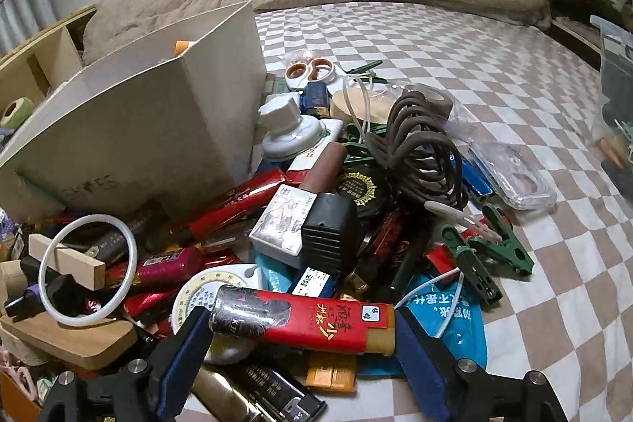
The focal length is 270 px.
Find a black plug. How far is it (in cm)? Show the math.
Pixel: (329, 235)
Edges: (327, 273), (334, 194)
Apparent span = sqrt((334 - 327)^2 + (273 - 194)^2) = 79 px
Real span: about 3.9 cm
Depth = focal length * real span / apparent span = 270 * 3.9 / 79 = 13.3 cm
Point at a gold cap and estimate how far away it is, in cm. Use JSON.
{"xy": [381, 341], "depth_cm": 10.2}
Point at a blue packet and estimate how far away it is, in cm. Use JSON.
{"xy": [470, 333], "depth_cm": 10.8}
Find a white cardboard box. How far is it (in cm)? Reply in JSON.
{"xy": [146, 143], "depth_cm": 14.1}
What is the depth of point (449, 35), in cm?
40.5
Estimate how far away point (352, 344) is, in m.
0.10
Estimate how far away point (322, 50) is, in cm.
37.4
